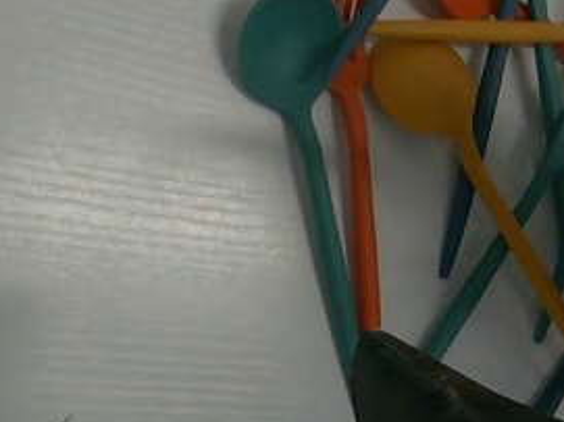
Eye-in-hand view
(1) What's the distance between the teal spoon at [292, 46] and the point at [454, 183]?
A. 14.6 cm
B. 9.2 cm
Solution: B. 9.2 cm
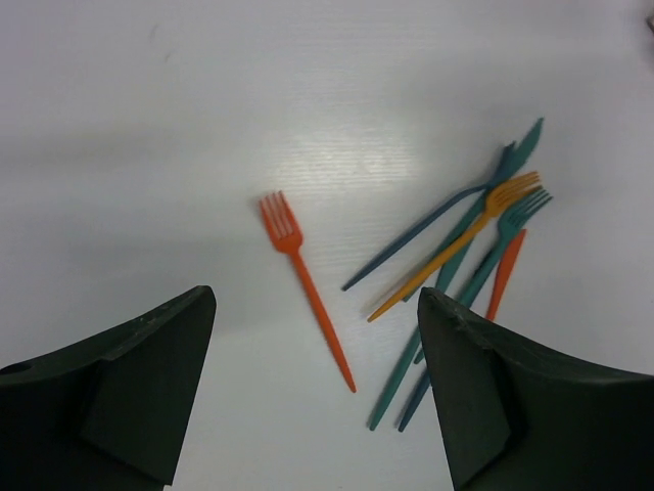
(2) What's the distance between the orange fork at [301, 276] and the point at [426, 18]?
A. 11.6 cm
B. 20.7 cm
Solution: B. 20.7 cm
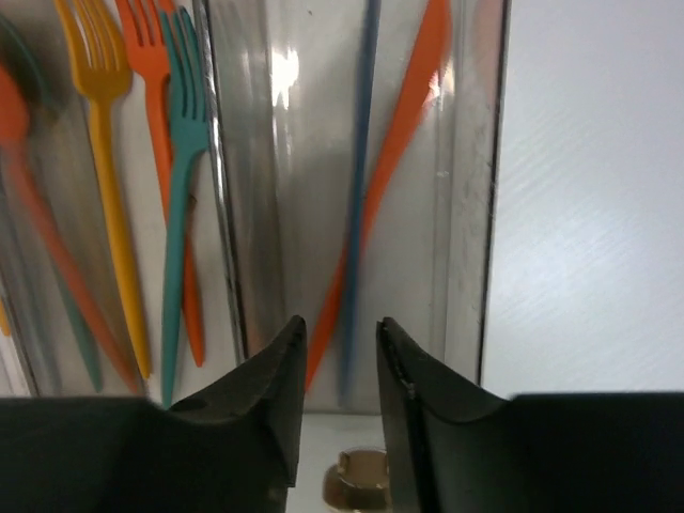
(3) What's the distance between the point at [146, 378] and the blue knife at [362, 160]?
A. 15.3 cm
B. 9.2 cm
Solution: A. 15.3 cm
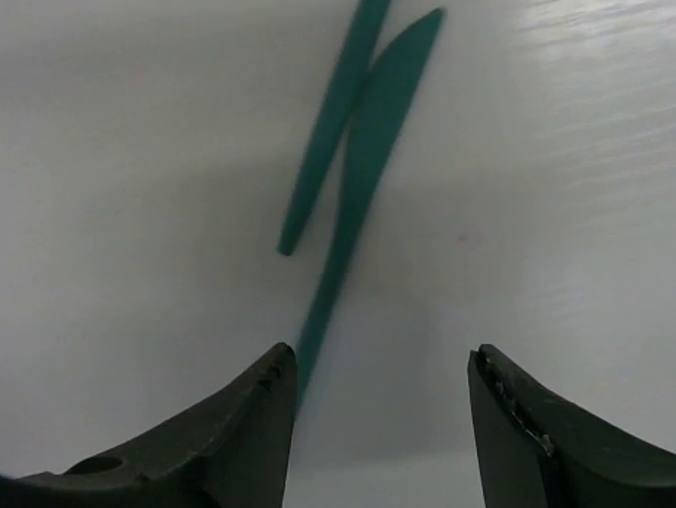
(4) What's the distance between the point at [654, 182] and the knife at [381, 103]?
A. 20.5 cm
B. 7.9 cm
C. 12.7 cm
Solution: B. 7.9 cm
